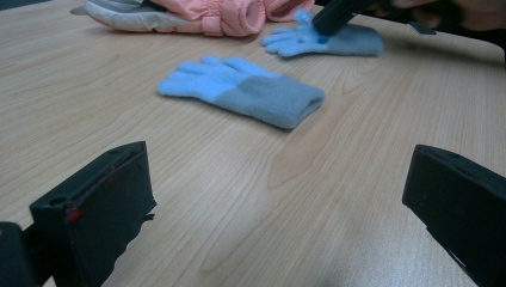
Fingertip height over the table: 4.1 centimeters
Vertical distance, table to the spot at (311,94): 1.5 centimeters
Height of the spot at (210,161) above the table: 0.0 centimeters
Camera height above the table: 12.3 centimeters
